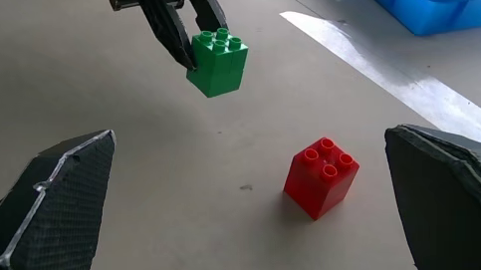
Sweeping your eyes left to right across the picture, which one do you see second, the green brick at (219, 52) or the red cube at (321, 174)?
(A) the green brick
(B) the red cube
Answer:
(B) the red cube
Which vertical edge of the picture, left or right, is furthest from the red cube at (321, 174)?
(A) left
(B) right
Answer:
(A) left
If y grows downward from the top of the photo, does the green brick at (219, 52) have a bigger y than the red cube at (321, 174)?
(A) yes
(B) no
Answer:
(B) no
